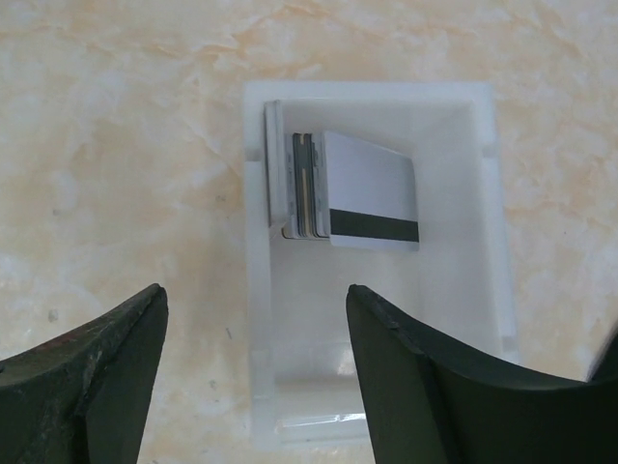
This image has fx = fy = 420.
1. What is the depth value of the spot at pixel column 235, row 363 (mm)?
248 mm.
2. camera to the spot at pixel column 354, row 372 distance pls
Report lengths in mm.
260 mm.
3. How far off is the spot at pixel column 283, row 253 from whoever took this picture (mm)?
261 mm.
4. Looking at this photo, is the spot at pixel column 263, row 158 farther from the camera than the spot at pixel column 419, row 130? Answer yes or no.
No.
